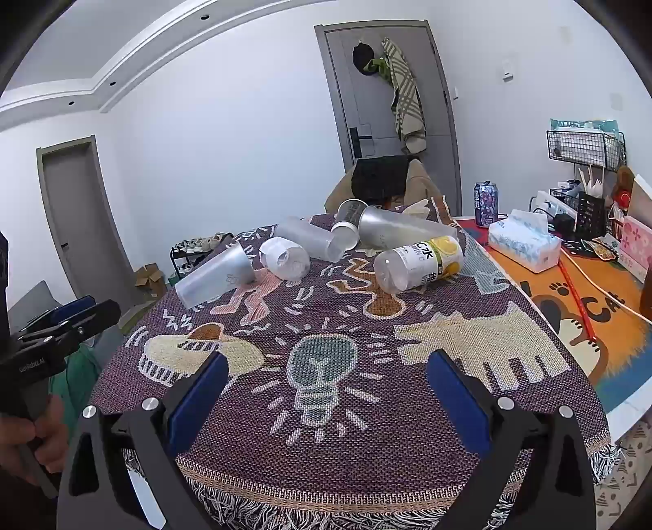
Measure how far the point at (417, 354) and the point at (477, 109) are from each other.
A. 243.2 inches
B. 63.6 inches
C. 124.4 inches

B. 63.6 inches

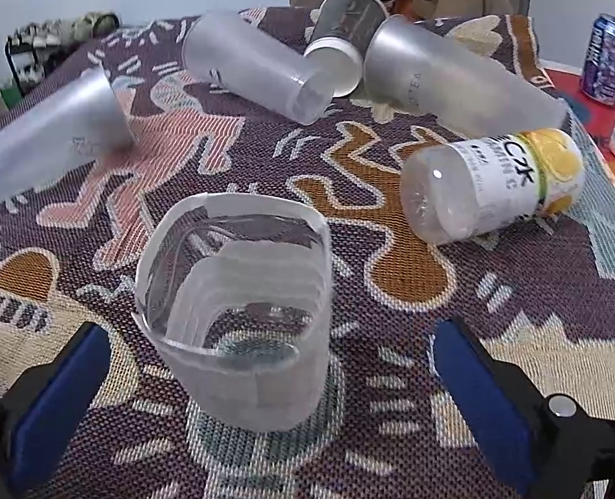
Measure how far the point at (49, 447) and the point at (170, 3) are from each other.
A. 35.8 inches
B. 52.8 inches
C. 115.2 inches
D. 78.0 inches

D. 78.0 inches

